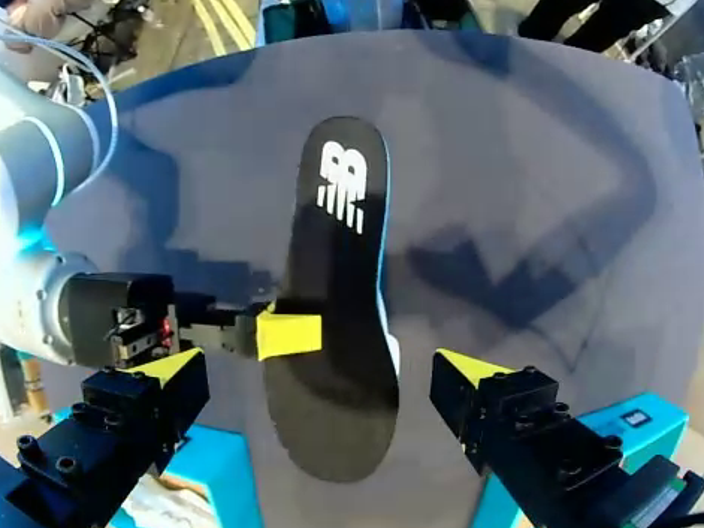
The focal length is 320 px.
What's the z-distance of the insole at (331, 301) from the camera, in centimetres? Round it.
19 centimetres
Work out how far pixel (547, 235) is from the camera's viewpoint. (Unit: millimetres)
394 millimetres
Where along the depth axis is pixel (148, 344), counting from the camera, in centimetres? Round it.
15 centimetres
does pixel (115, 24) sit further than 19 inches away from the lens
yes
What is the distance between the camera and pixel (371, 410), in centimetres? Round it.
19 centimetres
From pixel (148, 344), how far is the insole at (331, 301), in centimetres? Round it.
11 centimetres
